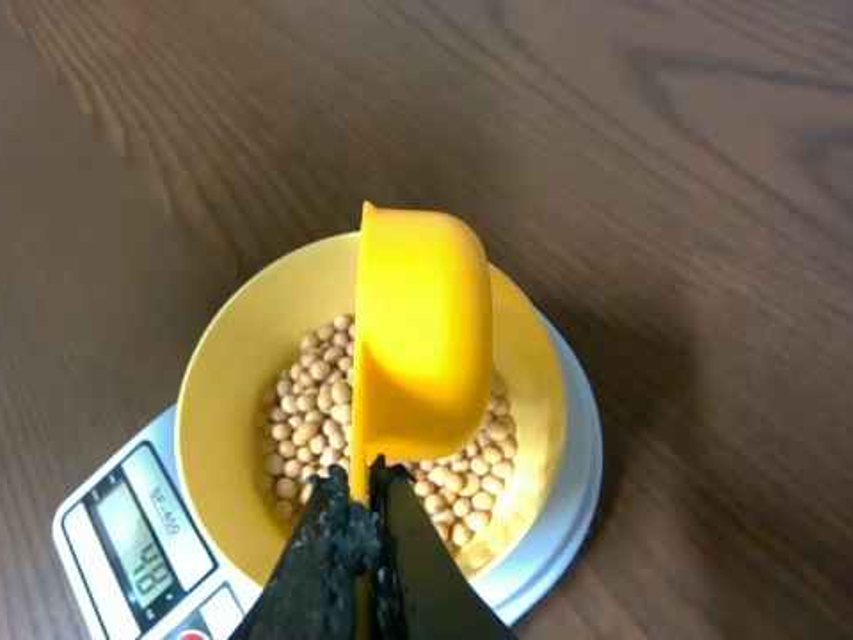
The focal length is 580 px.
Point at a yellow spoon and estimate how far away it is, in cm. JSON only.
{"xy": [422, 392], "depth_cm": 10.6}
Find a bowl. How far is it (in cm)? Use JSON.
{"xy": [299, 294], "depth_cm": 21.2}
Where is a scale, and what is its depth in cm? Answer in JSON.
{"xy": [160, 587], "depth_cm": 22.7}
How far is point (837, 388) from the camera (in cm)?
21.4
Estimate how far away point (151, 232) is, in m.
0.34
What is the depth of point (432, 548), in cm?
7.0
